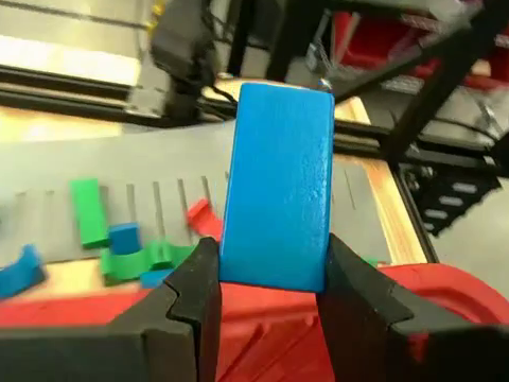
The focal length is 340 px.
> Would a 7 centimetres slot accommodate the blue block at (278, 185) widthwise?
yes
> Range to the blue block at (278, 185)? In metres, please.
The blue block at (278, 185) sits about 0.101 metres away.
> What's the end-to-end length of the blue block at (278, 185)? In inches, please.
It's 2.4 inches long.
